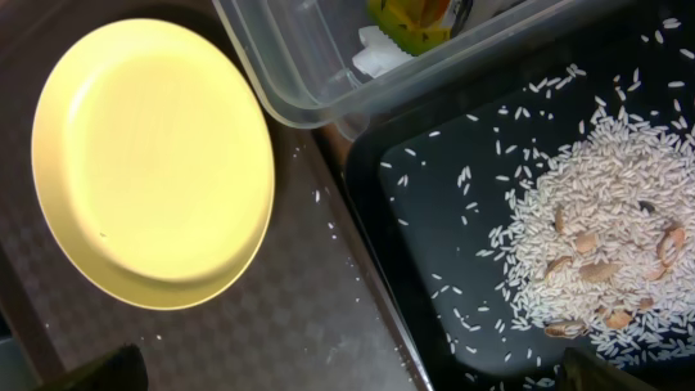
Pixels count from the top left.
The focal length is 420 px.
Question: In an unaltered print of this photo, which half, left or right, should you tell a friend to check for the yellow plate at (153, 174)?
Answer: Left.

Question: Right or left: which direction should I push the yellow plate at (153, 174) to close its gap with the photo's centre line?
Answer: Right.

